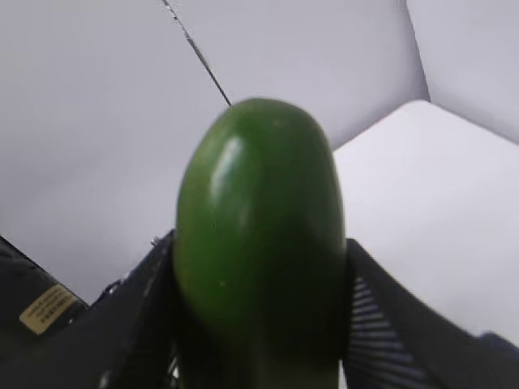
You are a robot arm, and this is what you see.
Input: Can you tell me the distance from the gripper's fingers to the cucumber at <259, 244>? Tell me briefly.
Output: The Euclidean distance from the gripper fingertips to the cucumber at <259, 244> is 3.7 cm.
